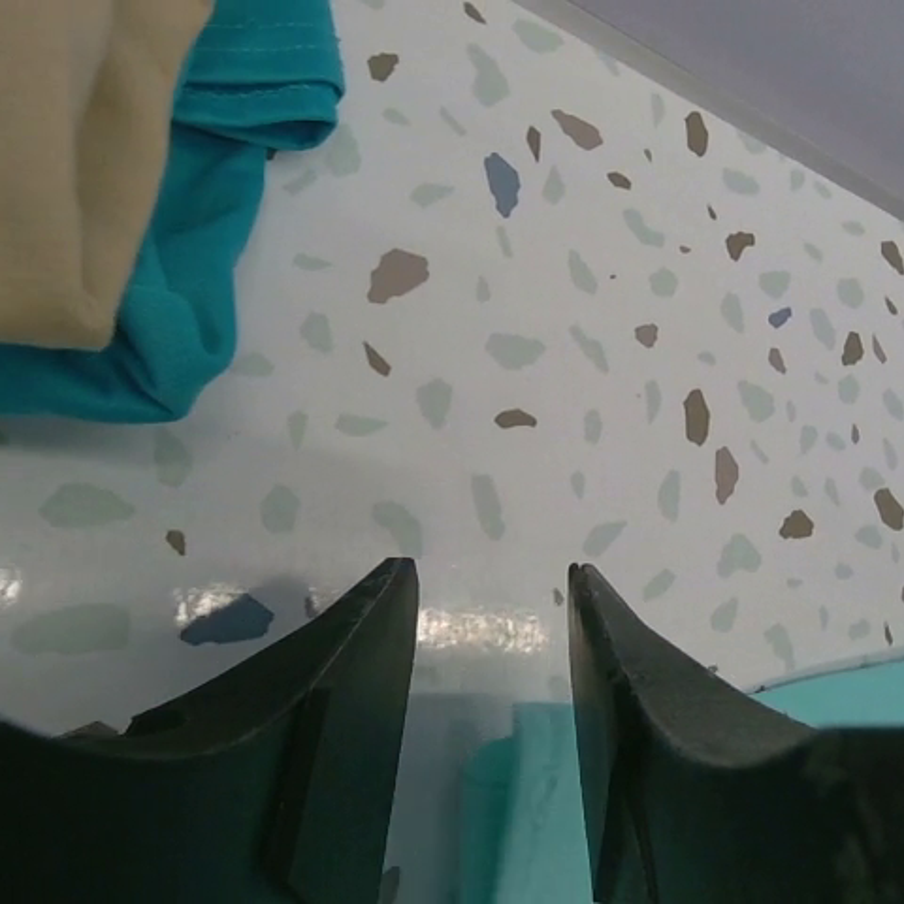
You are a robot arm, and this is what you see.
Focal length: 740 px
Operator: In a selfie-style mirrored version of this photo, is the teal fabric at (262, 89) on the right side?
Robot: yes
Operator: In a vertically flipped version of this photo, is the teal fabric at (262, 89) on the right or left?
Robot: left
